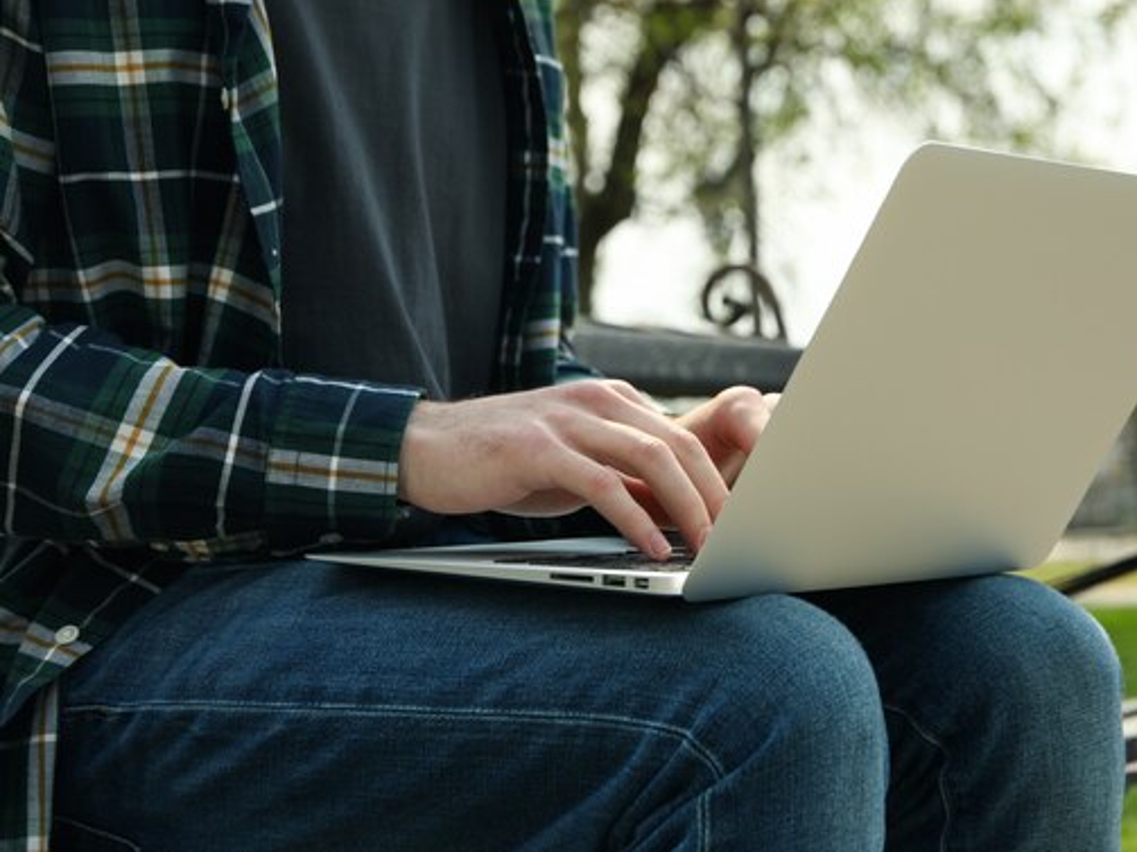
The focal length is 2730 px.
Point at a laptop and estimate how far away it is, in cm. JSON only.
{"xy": [936, 387], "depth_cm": 116.0}
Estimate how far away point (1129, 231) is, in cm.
120.6
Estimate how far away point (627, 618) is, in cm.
113.8
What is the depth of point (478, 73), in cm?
150.9
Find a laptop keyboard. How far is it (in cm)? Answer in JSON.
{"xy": [604, 561], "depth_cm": 117.0}
